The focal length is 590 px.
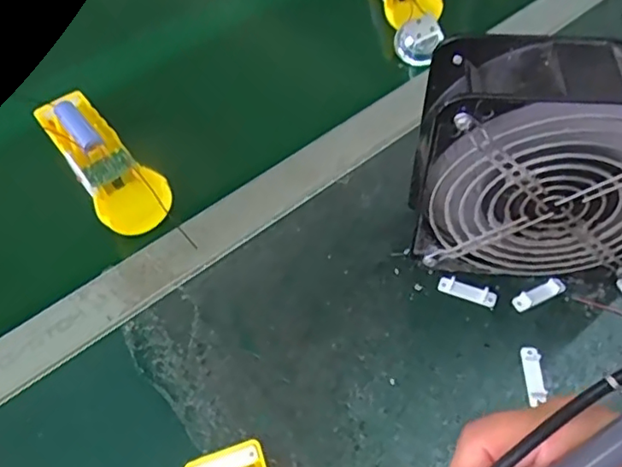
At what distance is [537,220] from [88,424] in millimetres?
289

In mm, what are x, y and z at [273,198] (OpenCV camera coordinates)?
(-28, -26, 443)

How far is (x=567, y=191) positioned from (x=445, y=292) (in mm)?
106

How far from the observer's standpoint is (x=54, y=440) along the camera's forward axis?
0.342m

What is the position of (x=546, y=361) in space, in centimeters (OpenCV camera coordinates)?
(14.3, 7.8, 35.9)

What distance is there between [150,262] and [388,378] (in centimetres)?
17.9

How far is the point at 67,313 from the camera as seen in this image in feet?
1.265

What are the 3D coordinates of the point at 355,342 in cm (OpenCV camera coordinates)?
(2.8, 6.8, 37.1)

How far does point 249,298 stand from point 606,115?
0.234 metres

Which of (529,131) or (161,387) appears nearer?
(529,131)

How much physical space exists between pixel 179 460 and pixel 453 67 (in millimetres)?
265

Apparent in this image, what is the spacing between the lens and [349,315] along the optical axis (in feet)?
1.250

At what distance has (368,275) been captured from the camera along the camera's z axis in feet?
1.307

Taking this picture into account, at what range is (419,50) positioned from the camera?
528 mm

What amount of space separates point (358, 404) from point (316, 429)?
0.095 feet

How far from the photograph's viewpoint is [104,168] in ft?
1.435

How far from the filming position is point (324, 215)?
0.430 m

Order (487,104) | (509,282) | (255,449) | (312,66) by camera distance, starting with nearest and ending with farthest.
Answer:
(487,104), (255,449), (509,282), (312,66)

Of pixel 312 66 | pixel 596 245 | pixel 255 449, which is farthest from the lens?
pixel 312 66

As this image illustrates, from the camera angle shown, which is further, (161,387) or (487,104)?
(161,387)

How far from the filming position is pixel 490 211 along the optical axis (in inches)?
13.49

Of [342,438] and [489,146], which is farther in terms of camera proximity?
[342,438]

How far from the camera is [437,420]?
0.342 metres
